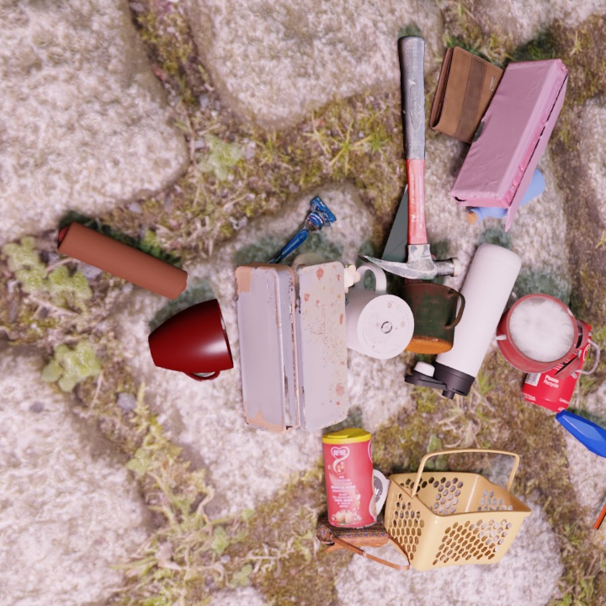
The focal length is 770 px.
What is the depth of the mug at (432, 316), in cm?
105.1
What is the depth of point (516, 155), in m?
1.042
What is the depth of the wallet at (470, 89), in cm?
109.6
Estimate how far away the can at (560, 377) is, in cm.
120.6
